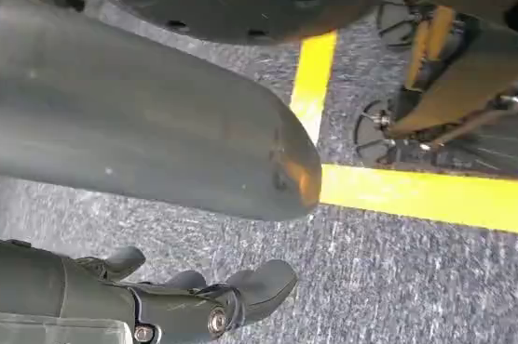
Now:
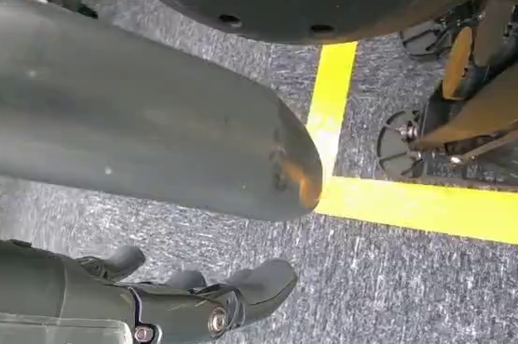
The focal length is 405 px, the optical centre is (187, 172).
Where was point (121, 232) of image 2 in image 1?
[110, 219]
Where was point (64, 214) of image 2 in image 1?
[55, 202]
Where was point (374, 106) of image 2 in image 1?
[353, 95]
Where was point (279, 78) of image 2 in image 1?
[263, 67]
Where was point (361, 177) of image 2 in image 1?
[340, 163]
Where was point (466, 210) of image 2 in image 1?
[436, 195]
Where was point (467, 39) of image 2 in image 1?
[423, 33]
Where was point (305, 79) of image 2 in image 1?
[287, 68]
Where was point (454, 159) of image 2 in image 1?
[423, 146]
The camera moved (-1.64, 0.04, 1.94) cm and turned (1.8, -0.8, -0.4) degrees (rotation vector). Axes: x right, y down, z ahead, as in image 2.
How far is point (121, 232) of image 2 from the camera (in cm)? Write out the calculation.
Match in image 1: (110, 219)
Lens distortion: small
Without the rotation = (110, 219) rotated by (-1.8, 0.8, 0.4) degrees = (115, 231)
Shift in x = 115 − 121 = -6 px, too small to triangulate
Depth ≈ 99.4 cm
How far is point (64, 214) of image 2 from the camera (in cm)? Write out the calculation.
Match in image 1: (55, 202)
Lens distortion: small
Without the rotation = (55, 202) rotated by (-1.8, 0.8, 0.4) degrees = (61, 214)
Shift in x = 61 − 64 = -3 px, too small to triangulate
Depth ≈ 118.0 cm
